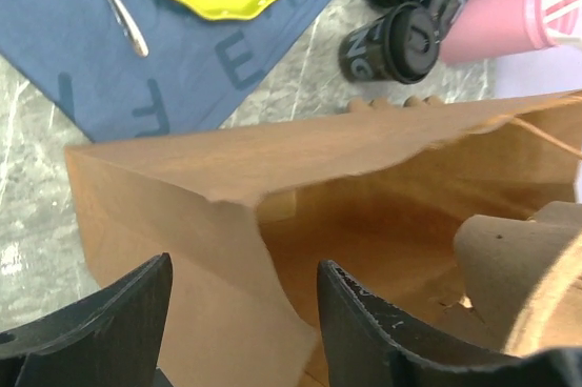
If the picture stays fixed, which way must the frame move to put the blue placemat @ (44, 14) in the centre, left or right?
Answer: left
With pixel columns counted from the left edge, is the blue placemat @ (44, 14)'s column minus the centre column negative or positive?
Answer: negative
